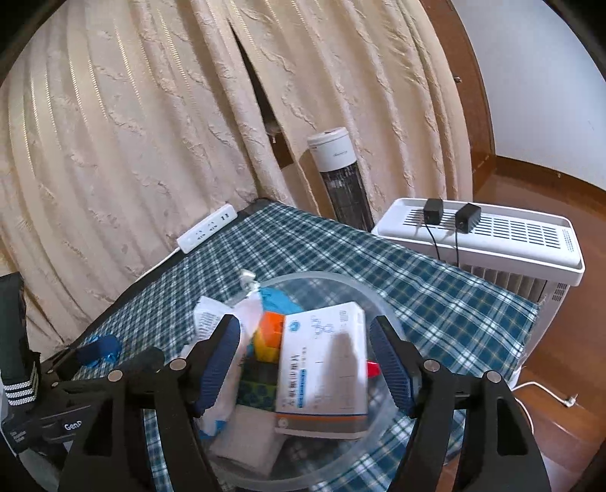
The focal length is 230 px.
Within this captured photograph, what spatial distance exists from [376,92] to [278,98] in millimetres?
345

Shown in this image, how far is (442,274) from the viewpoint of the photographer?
0.718 ft

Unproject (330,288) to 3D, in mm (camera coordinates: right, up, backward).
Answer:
(30, -35, -260)

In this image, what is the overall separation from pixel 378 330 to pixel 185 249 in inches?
23.42

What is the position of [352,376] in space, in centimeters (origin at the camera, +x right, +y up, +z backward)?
(3.2, -7.8, -13.6)

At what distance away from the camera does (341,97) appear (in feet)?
1.795

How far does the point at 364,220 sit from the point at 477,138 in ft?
5.355

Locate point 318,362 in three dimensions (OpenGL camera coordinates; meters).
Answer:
(0.011, -0.076, -0.154)

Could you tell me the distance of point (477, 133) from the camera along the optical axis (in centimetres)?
131.3

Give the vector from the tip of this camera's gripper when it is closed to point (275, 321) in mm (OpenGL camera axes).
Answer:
(-27, -22, -77)

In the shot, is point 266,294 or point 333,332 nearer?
point 333,332

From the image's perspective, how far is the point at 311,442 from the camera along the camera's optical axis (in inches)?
5.56

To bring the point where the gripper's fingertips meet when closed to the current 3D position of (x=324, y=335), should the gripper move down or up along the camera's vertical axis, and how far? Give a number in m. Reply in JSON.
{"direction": "down", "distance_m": 0.021}

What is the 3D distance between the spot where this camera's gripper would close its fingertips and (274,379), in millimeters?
85

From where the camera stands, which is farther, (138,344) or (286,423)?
(138,344)

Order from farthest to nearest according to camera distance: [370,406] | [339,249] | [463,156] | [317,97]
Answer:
[463,156] → [317,97] → [339,249] → [370,406]

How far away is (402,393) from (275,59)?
77.6 cm

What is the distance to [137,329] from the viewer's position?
0.379 m

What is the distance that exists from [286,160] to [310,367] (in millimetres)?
617

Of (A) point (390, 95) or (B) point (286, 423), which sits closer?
(B) point (286, 423)

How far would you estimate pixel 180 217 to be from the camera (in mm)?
580

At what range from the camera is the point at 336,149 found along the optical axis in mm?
559

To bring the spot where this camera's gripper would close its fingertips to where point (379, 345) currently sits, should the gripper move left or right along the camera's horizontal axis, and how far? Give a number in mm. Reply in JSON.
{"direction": "right", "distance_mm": 35}

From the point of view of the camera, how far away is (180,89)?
1.366ft

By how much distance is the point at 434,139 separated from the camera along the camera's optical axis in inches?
30.28

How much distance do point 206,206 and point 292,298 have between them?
464 mm

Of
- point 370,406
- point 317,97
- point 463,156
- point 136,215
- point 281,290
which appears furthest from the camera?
point 463,156
